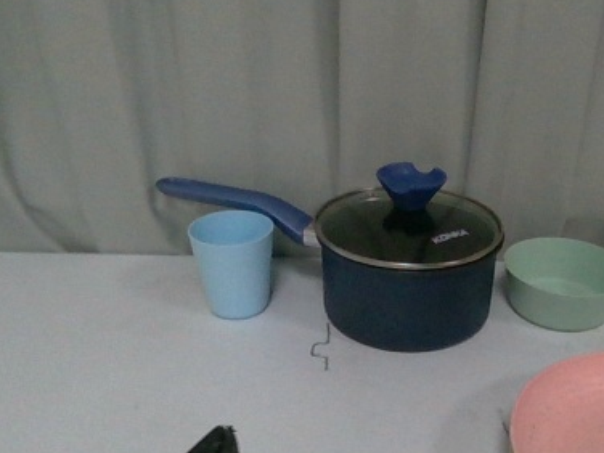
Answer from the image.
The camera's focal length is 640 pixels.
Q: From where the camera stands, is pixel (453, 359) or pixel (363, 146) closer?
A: pixel (453, 359)
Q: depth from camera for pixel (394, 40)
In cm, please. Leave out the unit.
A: 57.0
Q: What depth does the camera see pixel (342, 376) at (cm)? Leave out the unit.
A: 52.2
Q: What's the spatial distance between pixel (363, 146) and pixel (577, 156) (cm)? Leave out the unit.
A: 20.7
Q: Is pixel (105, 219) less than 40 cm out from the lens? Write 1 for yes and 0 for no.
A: 0
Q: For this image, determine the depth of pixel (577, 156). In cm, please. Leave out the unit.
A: 60.6
